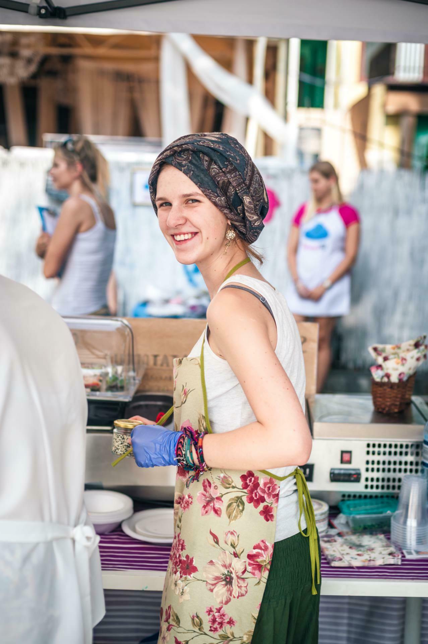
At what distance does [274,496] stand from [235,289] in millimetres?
471

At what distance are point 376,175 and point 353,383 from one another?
187 cm

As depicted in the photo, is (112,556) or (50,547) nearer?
(50,547)

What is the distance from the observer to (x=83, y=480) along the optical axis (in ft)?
4.19

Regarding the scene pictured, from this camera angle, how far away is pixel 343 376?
222 inches

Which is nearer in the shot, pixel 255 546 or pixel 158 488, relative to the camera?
pixel 255 546

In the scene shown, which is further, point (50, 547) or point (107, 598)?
point (107, 598)

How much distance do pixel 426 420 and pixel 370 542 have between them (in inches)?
17.8

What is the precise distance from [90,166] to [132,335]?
5.60 feet

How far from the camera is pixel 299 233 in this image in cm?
476

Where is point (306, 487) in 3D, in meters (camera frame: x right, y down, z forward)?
(0.22, 0.39, 1.41)

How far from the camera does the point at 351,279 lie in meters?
5.47

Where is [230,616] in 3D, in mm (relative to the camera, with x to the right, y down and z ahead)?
(36, 636, 1305)

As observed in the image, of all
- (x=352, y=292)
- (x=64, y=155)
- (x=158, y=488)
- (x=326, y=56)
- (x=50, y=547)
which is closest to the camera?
(x=50, y=547)

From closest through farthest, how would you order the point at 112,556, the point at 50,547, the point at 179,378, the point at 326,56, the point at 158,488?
1. the point at 50,547
2. the point at 179,378
3. the point at 112,556
4. the point at 158,488
5. the point at 326,56

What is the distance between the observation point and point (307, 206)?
474 cm

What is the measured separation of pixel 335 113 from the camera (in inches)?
255

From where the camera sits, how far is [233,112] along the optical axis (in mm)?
6105

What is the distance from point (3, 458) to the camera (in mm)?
1093

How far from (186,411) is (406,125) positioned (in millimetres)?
8028

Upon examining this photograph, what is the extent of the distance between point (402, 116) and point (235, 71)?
3056 millimetres

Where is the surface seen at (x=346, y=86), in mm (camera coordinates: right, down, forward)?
(1542, -2752, 7055)

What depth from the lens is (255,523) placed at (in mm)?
1317
